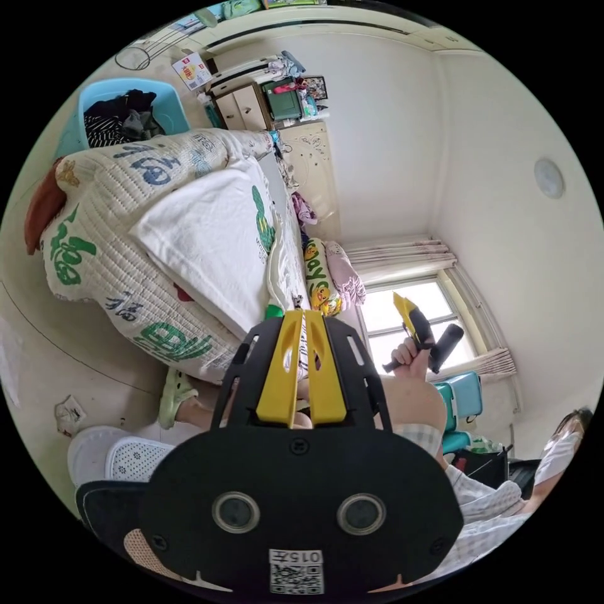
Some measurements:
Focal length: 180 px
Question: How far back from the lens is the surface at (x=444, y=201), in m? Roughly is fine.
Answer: 1.89 metres

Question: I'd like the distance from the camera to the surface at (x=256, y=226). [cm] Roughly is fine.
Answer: 47 centimetres

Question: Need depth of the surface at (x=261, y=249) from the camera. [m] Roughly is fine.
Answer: 0.49 metres

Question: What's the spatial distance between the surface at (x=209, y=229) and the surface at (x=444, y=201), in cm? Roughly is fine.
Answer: 322 centimetres

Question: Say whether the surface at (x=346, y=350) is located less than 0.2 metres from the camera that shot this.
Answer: yes

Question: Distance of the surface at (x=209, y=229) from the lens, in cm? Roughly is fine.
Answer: 23 centimetres

